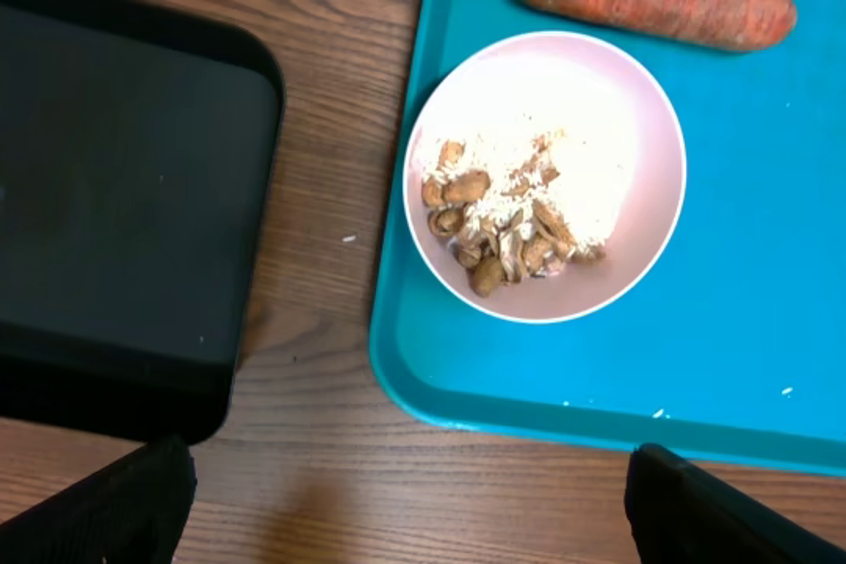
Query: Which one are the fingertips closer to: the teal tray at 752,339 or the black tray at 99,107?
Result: the black tray
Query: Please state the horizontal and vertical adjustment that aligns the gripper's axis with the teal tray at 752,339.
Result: 0.192 m to the right, then 0.081 m down
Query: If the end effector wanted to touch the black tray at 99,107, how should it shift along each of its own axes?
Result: 0.146 m to the left, then 0.042 m up, then 0.176 m forward
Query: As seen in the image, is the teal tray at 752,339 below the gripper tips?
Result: no
